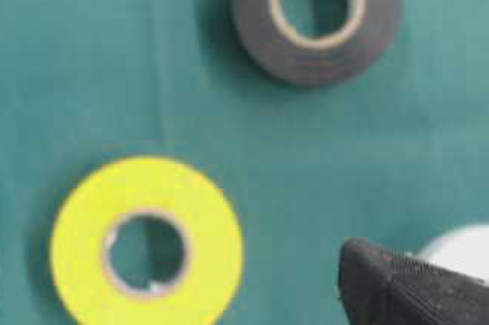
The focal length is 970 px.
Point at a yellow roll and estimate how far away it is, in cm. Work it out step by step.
Pixel: (132, 319)
Opposite edges: (50, 253), (242, 253)
Span in the image = 242 - 50 = 192 px
Physical span ~ 7.6 cm
Distance from the camera = focal length * physical span / span in the image = 970 * 7.6 / 192 = 38.4 cm
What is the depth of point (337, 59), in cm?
38.5
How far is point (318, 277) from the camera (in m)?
0.40
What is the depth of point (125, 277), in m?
0.40
